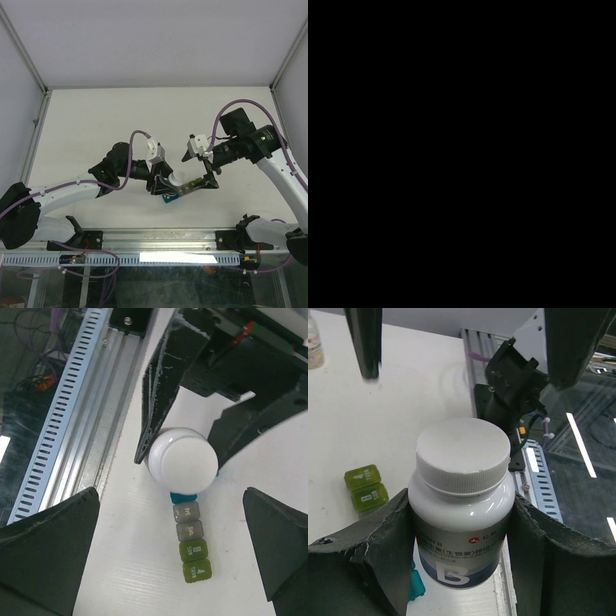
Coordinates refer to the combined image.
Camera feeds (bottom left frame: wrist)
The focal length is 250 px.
Question: The cap seen at column 182, row 460 is it farther from camera than the point at column 69, row 350?
Answer: no

Question: how far apart the cap seen at column 182, row 460 and the point at column 59, row 469
Answer: 30.6 centimeters

Question: Which is nearer in depth, the point at column 59, row 469 or the point at column 274, row 556?
Answer: the point at column 274, row 556

Question: Let me check the distance from the point at column 88, row 362 to the point at column 274, row 556.
Answer: 44.5 centimeters

Question: How long would a straight line from the point at column 217, row 497 to the point at column 81, row 554 be?
Answer: 31.0 centimeters

Question: For this image, determine the depth of the point at column 88, row 362.
Answer: 45.3 centimeters

Question: Given the point at column 81, row 554 and the point at column 217, row 497, return the one farther from the camera.
Answer: the point at column 217, row 497

